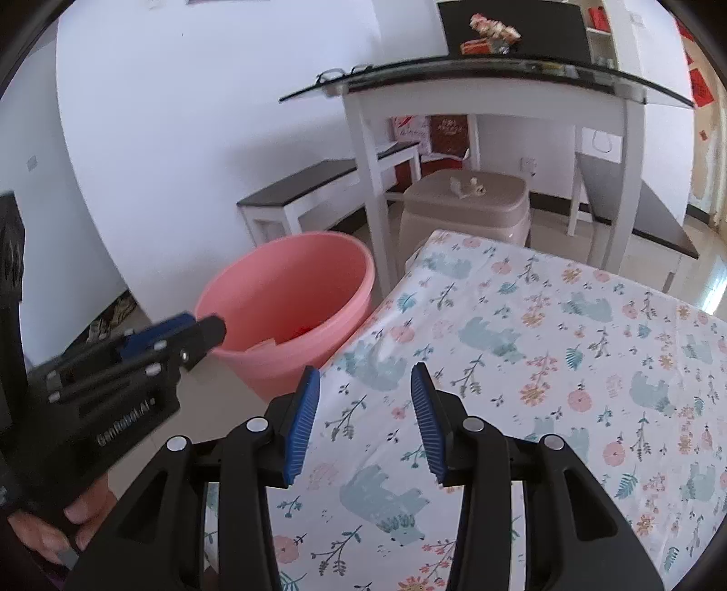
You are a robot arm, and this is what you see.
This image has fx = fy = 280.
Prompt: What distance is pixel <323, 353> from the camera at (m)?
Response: 0.25 meters.

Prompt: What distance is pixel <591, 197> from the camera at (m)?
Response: 0.50 meters.

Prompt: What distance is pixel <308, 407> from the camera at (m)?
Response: 0.10 meters.

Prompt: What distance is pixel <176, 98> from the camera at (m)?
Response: 0.60 meters.

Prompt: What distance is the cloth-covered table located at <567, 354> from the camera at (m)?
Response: 0.20 meters.

